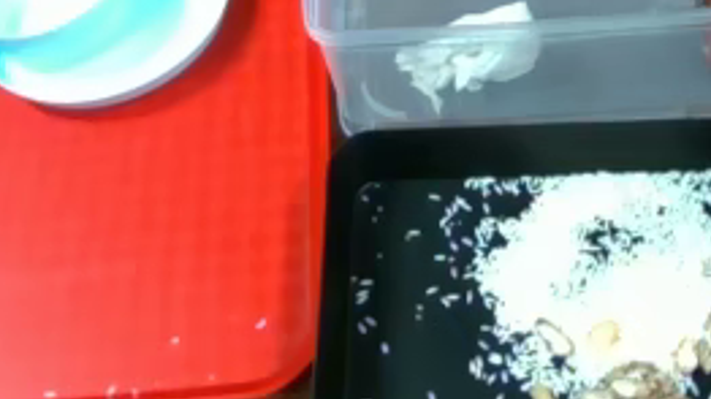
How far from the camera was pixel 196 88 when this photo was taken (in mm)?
579

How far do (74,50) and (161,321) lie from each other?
0.640 feet

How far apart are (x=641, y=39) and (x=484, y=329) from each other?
179 millimetres

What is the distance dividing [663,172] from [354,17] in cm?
22.3

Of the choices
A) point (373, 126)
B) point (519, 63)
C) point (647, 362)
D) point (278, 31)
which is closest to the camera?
point (647, 362)

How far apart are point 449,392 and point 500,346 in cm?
3.5

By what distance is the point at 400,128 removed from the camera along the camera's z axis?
1.649 ft

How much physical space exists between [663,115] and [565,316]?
14.1 centimetres

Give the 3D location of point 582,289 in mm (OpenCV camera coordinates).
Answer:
(120, 46, 470)

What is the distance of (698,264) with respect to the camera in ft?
1.536

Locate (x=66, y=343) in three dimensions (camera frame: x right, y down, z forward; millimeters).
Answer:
(-157, 76, 499)

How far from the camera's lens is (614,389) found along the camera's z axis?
442 mm

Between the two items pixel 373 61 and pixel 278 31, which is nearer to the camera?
pixel 373 61

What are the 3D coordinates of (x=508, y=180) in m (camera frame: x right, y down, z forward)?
(0.089, -0.012, 0.510)

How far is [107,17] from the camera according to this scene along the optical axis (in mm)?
572

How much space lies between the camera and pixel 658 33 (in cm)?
46.3

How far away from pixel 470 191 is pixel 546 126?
0.190 ft

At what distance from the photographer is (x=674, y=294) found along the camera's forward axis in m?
0.461

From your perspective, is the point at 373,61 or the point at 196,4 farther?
the point at 196,4

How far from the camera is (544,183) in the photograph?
0.506m

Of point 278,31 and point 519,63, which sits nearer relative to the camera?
point 519,63

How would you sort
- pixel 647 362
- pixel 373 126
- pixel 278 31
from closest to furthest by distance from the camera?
pixel 647 362 < pixel 373 126 < pixel 278 31

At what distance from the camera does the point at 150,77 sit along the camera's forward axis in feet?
1.862
